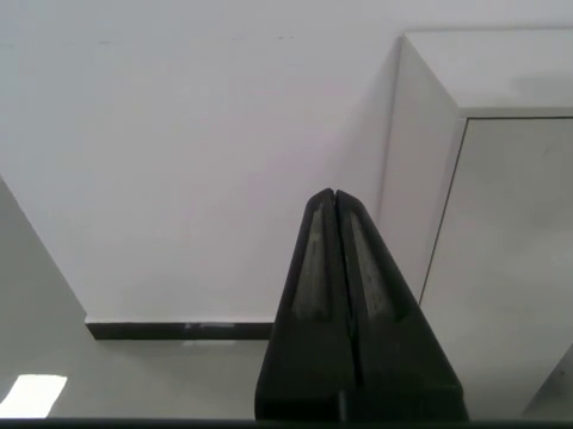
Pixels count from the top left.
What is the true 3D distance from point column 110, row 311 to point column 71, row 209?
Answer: 27 centimeters
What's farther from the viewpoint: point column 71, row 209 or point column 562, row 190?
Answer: point column 71, row 209
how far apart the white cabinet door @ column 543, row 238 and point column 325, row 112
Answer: 27 centimeters
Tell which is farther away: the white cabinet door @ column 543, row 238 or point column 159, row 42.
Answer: point column 159, row 42
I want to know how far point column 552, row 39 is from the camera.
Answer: 35 centimeters
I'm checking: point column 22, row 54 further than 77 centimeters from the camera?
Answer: no
